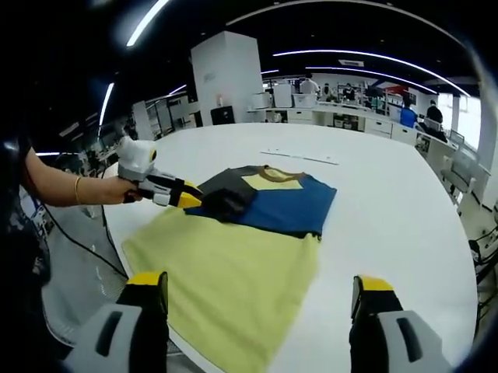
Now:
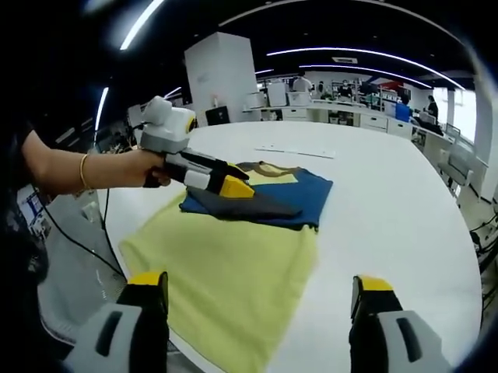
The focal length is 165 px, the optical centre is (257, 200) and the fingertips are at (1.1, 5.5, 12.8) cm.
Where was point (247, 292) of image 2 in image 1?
[249, 297]
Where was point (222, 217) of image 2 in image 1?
[225, 221]
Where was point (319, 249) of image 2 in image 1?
[321, 257]
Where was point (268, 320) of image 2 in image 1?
[269, 324]
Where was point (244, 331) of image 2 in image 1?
[245, 333]
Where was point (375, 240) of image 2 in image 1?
[376, 249]
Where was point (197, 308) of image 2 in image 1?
[199, 309]
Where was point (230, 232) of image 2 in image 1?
[233, 237]
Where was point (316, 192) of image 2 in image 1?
[320, 199]
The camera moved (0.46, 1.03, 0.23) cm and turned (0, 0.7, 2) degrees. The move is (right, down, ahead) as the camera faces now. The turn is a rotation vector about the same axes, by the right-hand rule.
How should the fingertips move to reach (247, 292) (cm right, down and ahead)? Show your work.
Same point in image 1: (249, 297)
Lens distortion: too large to triangulate
Depth ~ 18.4 cm
Right of the camera ~ -1.2 cm
Down from the camera ~ 11.6 cm
Offset = (right, down, depth) - fingertips = (-1.2, 11.6, 18.4) - (1.1, 5.5, 12.8) = (-2.3, 6.1, 5.6) cm
Would the fingertips close on that exact spot? no
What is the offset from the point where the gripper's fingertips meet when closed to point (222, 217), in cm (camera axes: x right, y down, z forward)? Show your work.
Same point in image 1: (225, 221)
Lens distortion: small
Corrected for the turn = (225, 221) rotated by (0, -0.7, -2) degrees = (224, 222)
Disparity in y = 222 - 217 = 5 px, too small to triangulate
Depth ~ 31.1 cm
Right of the camera ~ -6.8 cm
Down from the camera ~ 3.3 cm
Offset = (right, down, depth) - fingertips = (-6.8, 3.3, 31.1) - (1.1, 5.5, 12.8) = (-7.9, -2.2, 18.3) cm
Would the fingertips close on that exact spot? no
